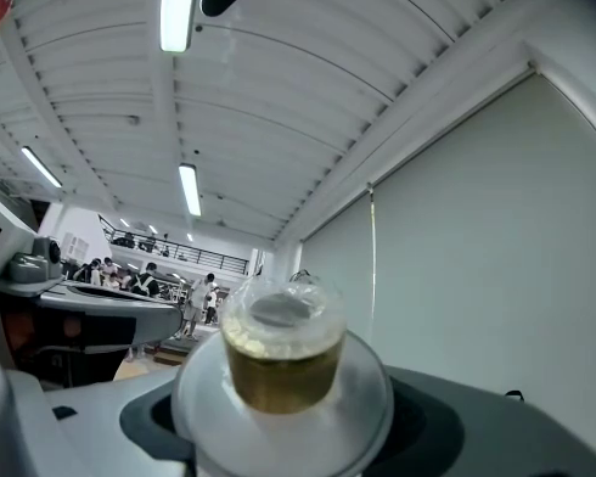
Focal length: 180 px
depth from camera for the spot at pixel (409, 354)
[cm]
84.7 centimetres
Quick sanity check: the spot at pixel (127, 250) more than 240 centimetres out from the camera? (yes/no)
yes
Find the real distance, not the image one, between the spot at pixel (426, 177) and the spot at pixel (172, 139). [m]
2.318 metres
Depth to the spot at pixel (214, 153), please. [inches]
75.9 inches
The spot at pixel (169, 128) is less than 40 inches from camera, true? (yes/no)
no
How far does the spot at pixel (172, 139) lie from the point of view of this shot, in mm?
1614 millimetres
